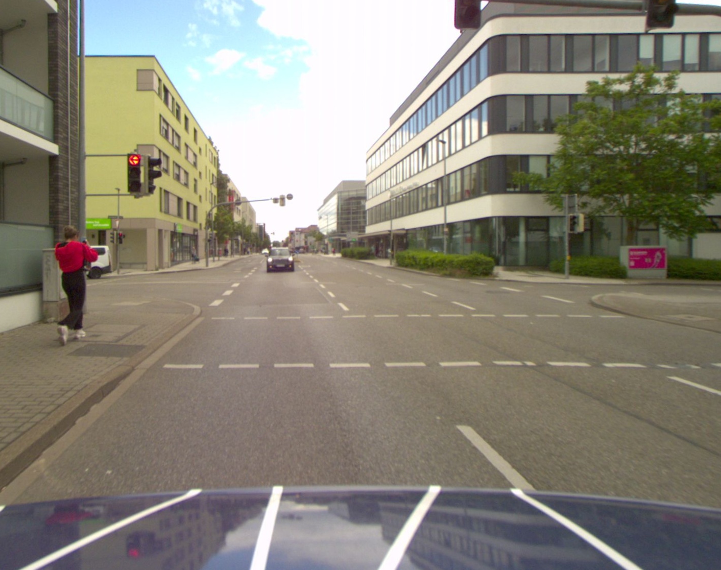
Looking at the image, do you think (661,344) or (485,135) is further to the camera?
(485,135)

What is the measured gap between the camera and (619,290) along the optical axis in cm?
2383

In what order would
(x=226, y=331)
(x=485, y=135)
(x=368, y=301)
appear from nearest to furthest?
(x=226, y=331) < (x=368, y=301) < (x=485, y=135)

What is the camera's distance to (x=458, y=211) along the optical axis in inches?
1389

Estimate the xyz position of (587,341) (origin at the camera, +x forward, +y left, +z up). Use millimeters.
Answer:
(9608, -4042, -1010)

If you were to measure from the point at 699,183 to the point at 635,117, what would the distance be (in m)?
4.60

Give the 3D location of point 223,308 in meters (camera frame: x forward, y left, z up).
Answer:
(12.50, 3.90, -0.65)

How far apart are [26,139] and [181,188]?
35.8 meters

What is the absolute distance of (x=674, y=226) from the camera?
2508cm

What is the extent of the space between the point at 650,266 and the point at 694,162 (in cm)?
527

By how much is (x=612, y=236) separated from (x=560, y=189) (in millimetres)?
9621

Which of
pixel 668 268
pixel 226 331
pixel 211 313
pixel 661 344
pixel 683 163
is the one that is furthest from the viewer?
pixel 668 268

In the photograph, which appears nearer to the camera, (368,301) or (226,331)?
(226,331)

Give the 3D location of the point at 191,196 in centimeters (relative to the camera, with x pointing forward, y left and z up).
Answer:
(4562, 1783, 912)

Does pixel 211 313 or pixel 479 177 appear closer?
pixel 211 313

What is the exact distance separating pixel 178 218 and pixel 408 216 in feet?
74.5

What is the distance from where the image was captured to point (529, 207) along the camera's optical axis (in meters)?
30.2

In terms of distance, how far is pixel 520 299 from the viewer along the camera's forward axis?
17.3 meters

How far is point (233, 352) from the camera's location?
280 inches

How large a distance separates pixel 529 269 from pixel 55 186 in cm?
2760

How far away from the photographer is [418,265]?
32151mm

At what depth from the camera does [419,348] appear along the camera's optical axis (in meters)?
8.31

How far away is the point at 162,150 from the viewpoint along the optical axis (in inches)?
1339
